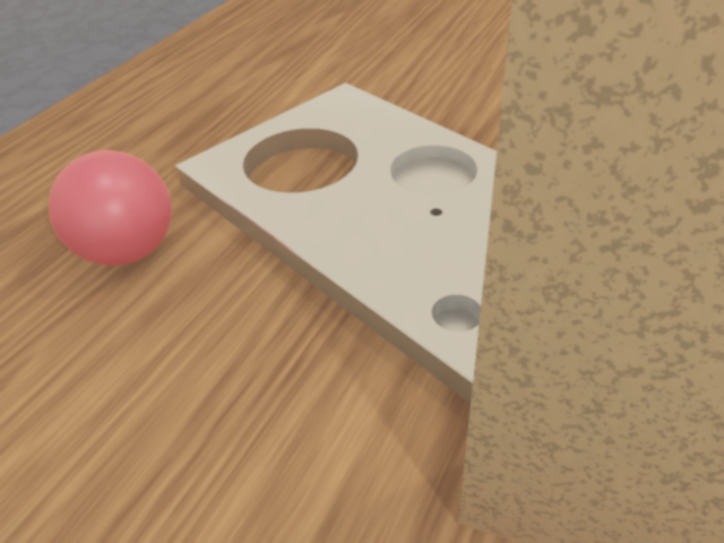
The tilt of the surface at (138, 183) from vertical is 40 deg.
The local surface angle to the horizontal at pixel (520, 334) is 90 deg.
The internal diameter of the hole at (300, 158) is 2 in.
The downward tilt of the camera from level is 43 deg.
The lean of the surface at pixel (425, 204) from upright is 89 deg.
